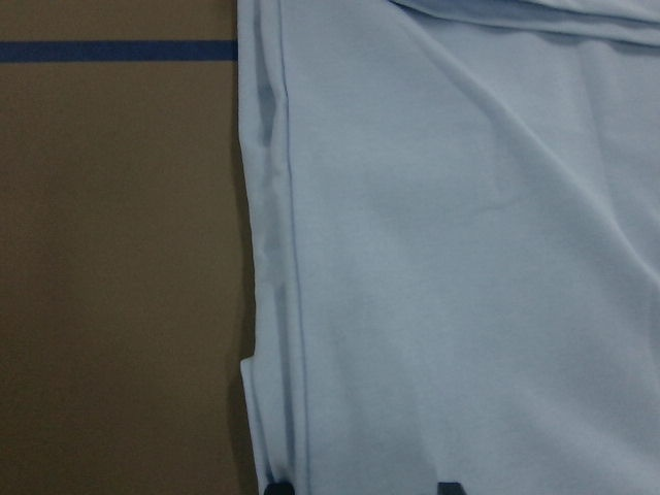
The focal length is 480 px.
From this vantage point, how far off is the point at 36,109? [centimetres] Answer: About 19.0 cm from the camera.
Guess how far the point at 520,352 is from the lens. [centimetres] Answer: Close to 18.2 cm.
Next, the distance between the point at 138,392 and the point at 127,112. [centimetres] Answer: Straight line: 10.9 cm.
